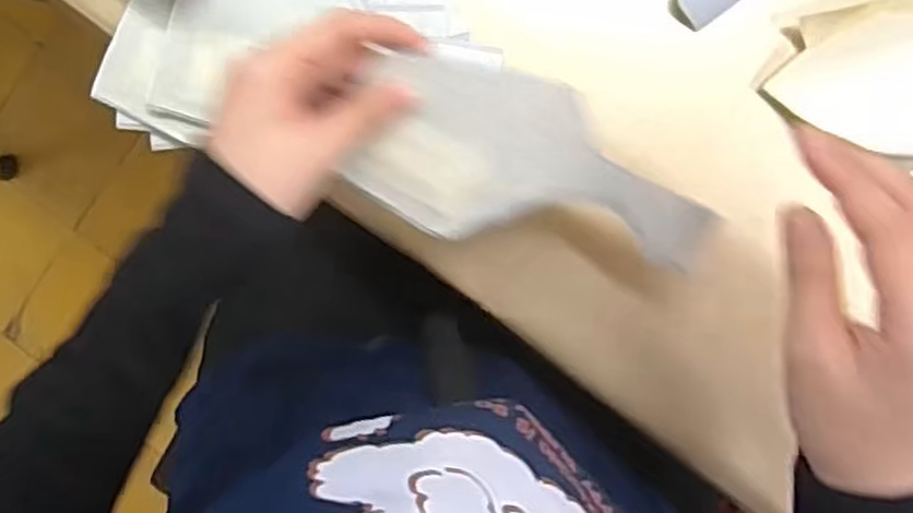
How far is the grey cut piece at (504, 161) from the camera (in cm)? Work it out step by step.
Opposite edges: (375, 137), (716, 223)
True span ≈ 16.4 cm
Span in pixels = √((716 - 375)² + (223 - 137)²) = 352 px
Focal length ≈ 810 px
Depth = focal length · true span / span in pixels = 810 · 16.4 / 352 = 37.7 cm
